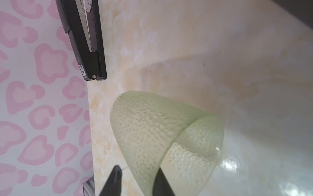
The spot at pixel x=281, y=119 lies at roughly 112 millimeters from the camera.
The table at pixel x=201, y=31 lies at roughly 134 millimeters from the camera.
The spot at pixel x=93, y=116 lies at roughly 316 millimeters from the camera.
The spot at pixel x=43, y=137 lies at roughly 329 millimeters from the camera.
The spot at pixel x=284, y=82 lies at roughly 107 millimeters from the camera.
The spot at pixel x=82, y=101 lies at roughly 394 millimeters from the camera.
